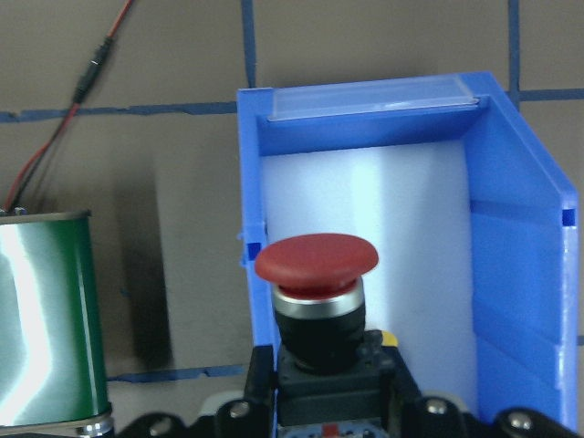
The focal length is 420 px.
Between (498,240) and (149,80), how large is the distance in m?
0.303

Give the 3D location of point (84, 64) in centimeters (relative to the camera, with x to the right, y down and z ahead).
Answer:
(-17.1, -12.7, 34.6)

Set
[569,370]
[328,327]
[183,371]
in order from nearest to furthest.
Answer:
1. [328,327]
2. [569,370]
3. [183,371]

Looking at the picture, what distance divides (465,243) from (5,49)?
16.13 inches

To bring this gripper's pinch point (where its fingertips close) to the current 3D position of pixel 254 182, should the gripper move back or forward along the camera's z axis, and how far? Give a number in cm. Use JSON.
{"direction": "forward", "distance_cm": 11.8}

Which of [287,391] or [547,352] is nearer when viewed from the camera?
[287,391]

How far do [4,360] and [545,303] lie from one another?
36.8cm

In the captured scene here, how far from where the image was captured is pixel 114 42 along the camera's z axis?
1.134 feet

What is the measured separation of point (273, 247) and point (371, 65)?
267mm

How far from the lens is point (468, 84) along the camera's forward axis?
313 mm

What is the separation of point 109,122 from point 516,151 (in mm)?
310

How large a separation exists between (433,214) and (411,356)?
0.123 metres

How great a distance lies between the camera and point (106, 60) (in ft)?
1.138

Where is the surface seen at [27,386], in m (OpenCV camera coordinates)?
(-0.190, 0.120, 0.301)

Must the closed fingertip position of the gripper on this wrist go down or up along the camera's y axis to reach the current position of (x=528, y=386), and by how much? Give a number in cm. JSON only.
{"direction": "down", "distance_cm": 5.8}

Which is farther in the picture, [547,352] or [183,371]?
[183,371]

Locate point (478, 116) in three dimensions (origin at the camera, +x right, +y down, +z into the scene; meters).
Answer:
(0.137, -0.076, 0.315)

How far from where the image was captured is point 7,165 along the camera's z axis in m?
0.351

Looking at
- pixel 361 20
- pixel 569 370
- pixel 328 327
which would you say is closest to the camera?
pixel 328 327

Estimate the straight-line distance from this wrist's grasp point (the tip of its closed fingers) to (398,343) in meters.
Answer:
0.223

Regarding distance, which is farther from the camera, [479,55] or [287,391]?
[479,55]

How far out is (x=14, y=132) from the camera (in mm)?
349

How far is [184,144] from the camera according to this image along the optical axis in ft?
1.178

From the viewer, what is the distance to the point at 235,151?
362 mm

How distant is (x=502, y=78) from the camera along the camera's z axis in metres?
0.371

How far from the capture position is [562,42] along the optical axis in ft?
1.216

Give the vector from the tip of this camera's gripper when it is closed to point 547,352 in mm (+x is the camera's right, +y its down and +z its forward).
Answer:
(149, 27, 108)
